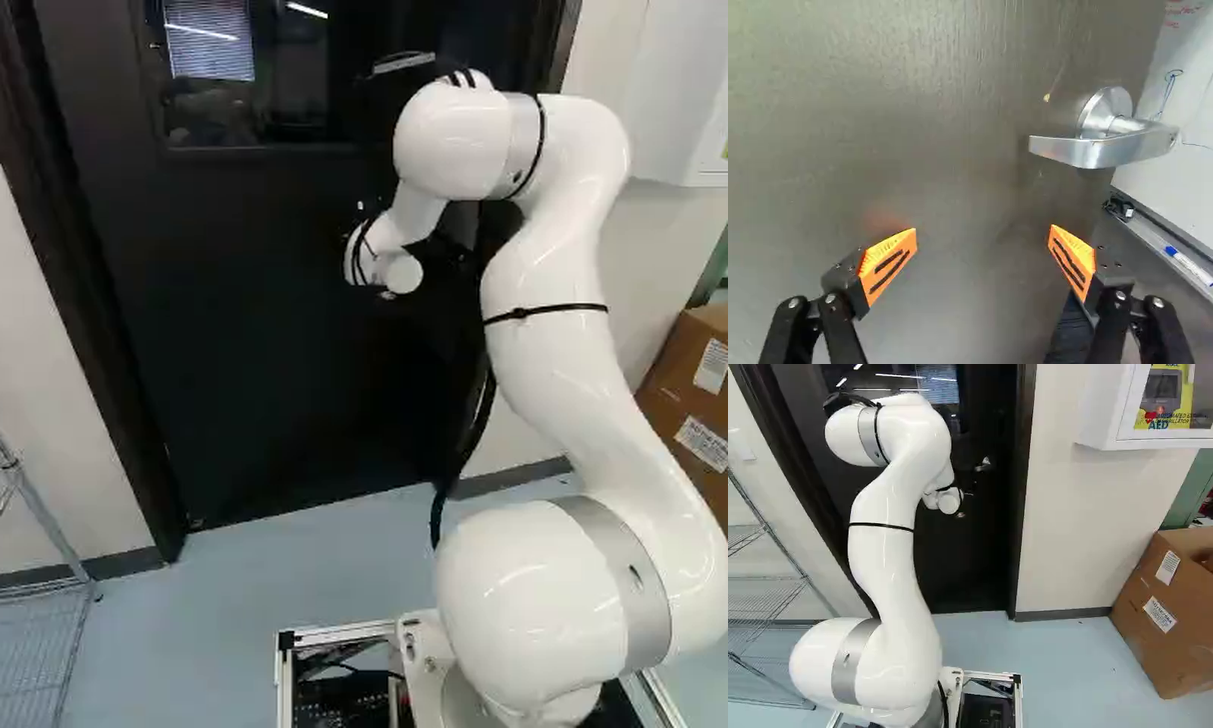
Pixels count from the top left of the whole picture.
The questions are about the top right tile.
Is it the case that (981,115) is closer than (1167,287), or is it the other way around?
(981,115)

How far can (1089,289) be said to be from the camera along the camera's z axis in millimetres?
115

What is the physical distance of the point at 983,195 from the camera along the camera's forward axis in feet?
0.824

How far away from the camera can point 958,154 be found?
0.222 m

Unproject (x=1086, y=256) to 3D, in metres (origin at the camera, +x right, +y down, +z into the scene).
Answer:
(0.078, 0.049, 0.129)

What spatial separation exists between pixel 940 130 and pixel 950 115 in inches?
0.78

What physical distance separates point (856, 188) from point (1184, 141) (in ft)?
2.453

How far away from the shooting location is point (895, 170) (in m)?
0.207

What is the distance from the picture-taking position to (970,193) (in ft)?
0.813

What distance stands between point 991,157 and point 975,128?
0.042 m

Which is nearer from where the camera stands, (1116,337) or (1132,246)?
(1116,337)

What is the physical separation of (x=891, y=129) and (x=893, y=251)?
4.83 inches

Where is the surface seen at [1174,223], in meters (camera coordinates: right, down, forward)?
(0.561, 0.100, 0.498)

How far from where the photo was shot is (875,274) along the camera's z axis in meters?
0.126

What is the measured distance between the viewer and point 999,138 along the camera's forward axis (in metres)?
0.223

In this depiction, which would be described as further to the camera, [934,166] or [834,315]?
[934,166]

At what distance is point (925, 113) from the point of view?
19.2cm
